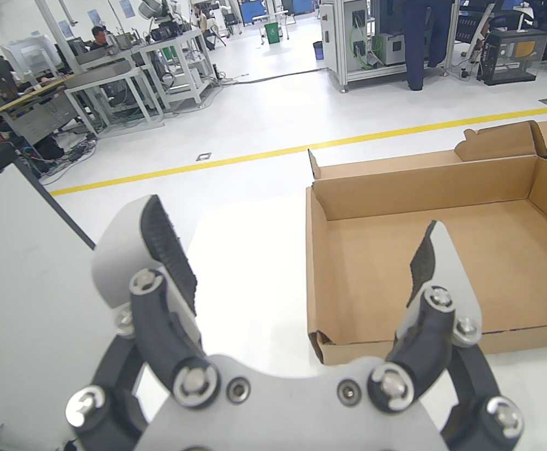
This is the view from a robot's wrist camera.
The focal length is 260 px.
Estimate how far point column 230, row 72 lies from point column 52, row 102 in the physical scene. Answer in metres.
Roughly 2.53 m
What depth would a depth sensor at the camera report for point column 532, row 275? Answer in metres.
Roughly 0.25 m
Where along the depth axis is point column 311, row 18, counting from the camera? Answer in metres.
Roughly 5.39 m
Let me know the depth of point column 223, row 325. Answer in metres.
Roughly 0.31 m
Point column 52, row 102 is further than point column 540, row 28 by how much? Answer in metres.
Roughly 1.04 m
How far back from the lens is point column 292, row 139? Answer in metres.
Roughly 2.24 m
